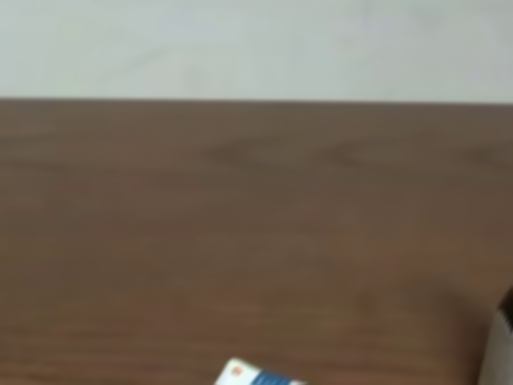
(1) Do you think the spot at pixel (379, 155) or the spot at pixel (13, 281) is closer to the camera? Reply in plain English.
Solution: Of the spot at pixel (379, 155) and the spot at pixel (13, 281), the shallower in depth is the spot at pixel (13, 281).
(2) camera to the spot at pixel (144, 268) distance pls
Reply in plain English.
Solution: The range from the camera to the spot at pixel (144, 268) is 420 mm.
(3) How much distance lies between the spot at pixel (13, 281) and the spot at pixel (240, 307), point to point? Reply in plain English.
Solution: The spot at pixel (240, 307) lies at a distance from the spot at pixel (13, 281) of about 132 mm.
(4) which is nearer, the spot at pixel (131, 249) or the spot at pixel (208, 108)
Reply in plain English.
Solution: Between the spot at pixel (131, 249) and the spot at pixel (208, 108), the one that comes first in depth is the spot at pixel (131, 249).
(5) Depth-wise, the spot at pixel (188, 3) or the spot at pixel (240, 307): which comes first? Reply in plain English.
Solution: Of the spot at pixel (188, 3) and the spot at pixel (240, 307), nearest the camera position is the spot at pixel (240, 307).
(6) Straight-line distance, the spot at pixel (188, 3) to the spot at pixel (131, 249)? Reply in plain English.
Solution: The spot at pixel (188, 3) and the spot at pixel (131, 249) sit about 243 mm from each other.
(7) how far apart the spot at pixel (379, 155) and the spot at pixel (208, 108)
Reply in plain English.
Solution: The straight-line distance between the spot at pixel (379, 155) and the spot at pixel (208, 108) is 166 mm.
